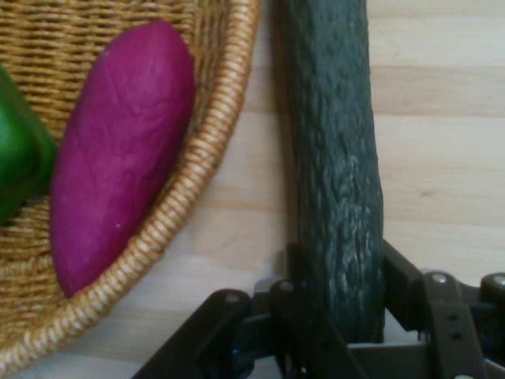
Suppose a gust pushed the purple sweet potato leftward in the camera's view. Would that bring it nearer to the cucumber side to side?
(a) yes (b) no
b
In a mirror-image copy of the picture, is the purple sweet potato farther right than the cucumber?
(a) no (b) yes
b
